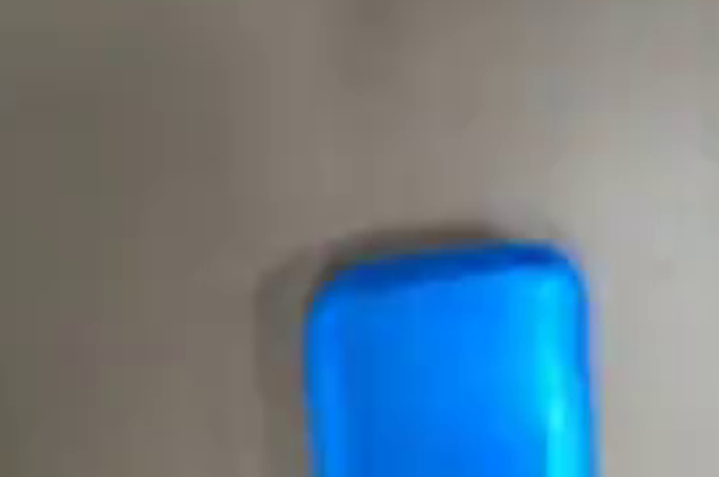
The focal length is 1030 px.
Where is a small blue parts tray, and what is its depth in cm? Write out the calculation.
Position in the image: (452, 420)
Edges: (305, 436), (596, 415)
Size in the image = sqrt((596 - 305)**2 + (436 - 415)**2) = 292 px
True size ~ 8.8 cm
Depth = focal length * true size / size in the image = 1030 * 8.8 / 292 = 31.0 cm
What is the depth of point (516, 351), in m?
0.290
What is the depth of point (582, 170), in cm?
30.8
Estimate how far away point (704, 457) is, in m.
0.333
